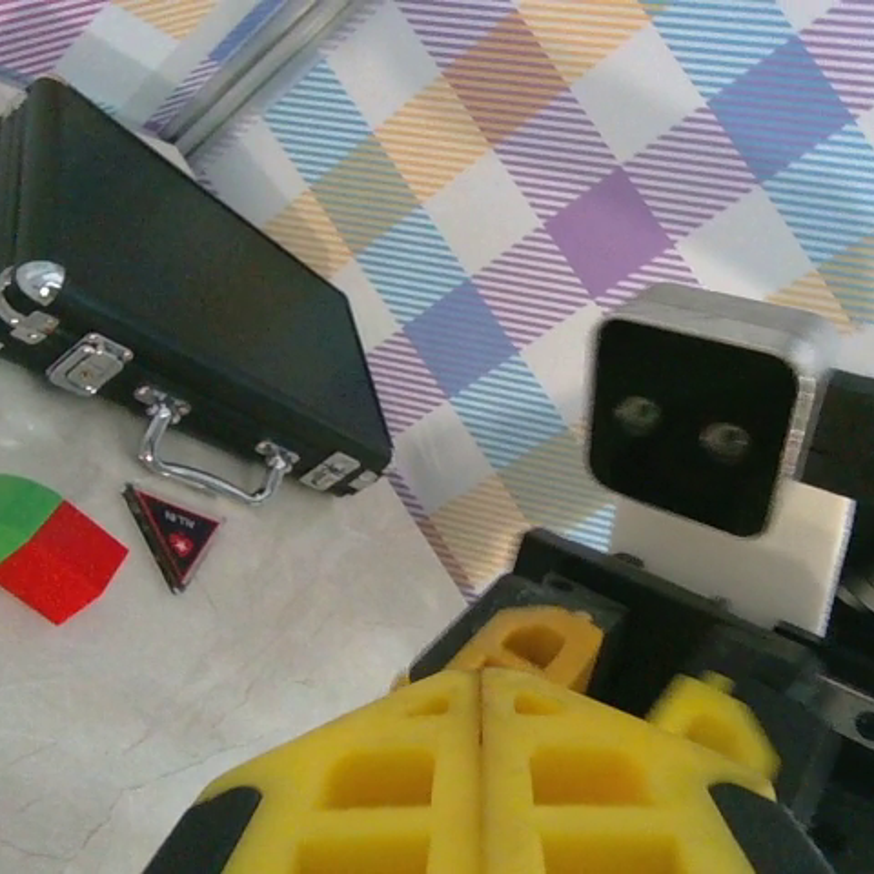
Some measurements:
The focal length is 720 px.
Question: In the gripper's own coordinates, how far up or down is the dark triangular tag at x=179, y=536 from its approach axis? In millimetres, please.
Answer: Down by 155 millimetres

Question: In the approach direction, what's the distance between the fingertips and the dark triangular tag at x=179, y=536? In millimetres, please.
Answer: 273 millimetres

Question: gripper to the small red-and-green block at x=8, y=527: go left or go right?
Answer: Left

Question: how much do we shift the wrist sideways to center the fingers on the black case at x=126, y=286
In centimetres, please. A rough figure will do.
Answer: Left by 19 centimetres

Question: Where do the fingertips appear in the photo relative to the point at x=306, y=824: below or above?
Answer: Above

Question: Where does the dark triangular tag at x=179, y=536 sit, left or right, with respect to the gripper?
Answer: Left

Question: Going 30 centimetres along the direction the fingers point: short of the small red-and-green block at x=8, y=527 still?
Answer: No

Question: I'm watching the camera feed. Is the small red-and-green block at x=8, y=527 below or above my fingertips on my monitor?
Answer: Above

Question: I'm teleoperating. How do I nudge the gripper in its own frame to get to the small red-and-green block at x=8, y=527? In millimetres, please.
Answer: Left by 196 millimetres, down by 91 millimetres and forward by 183 millimetres

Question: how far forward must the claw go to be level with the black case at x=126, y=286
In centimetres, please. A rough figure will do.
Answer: 32 centimetres

